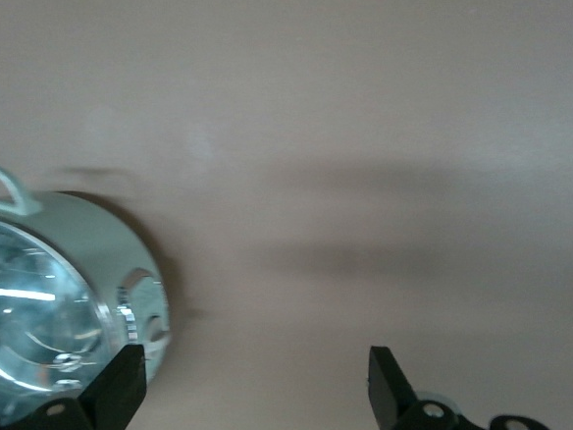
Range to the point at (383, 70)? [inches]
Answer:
15.7 in
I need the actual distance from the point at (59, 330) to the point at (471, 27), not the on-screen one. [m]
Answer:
0.529 m
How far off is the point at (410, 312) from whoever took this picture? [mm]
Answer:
436 mm
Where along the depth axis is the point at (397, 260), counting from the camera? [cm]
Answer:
42.8 cm
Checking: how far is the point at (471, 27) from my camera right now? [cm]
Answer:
39.3 cm
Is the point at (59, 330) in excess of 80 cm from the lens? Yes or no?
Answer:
no
